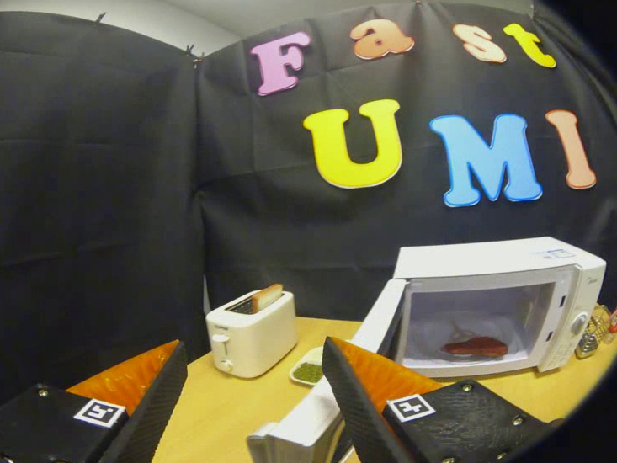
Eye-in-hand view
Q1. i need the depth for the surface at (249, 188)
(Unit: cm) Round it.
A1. approximately 93 centimeters

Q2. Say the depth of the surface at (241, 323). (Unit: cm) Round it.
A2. approximately 45 centimeters

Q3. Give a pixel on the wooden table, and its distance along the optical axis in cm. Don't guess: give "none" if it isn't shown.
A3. (230, 427), 31 centimeters

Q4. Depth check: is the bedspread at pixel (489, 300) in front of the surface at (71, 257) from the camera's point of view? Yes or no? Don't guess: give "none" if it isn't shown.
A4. none

